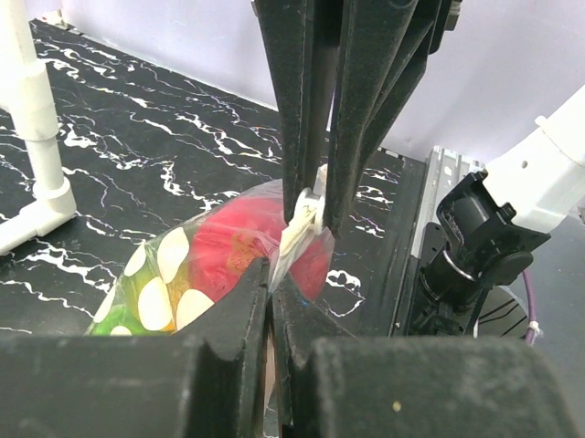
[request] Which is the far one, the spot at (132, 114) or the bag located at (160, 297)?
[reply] The spot at (132, 114)
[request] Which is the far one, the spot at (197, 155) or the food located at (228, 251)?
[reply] The spot at (197, 155)
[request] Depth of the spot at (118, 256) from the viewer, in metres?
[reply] 0.402 m
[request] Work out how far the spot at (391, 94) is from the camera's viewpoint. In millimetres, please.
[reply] 147 mm
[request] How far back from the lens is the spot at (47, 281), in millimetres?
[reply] 365 mm
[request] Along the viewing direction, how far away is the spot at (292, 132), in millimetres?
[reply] 124 mm
